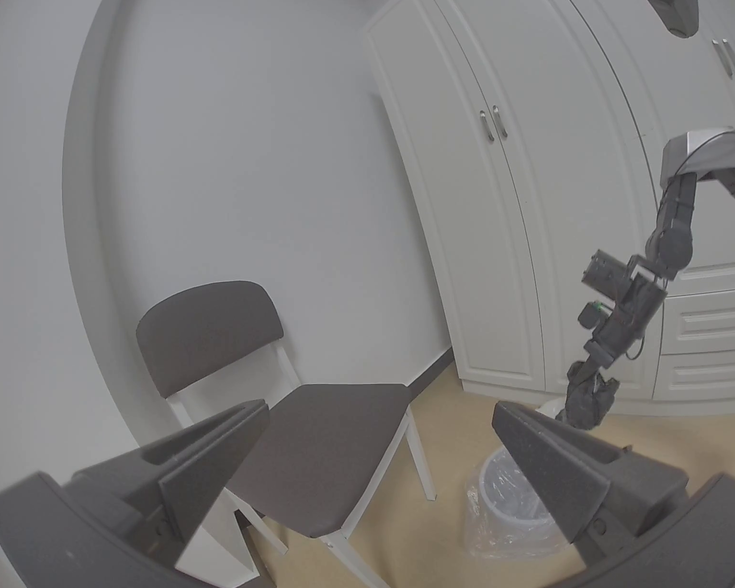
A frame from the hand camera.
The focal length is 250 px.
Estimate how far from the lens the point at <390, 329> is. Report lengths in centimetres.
112.2
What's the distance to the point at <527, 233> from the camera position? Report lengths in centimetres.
67.9
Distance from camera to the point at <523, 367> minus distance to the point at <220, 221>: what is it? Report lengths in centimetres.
14.2
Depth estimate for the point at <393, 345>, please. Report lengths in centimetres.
113.5
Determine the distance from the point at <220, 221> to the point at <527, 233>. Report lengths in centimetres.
96.6
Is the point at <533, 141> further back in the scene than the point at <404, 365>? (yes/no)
No
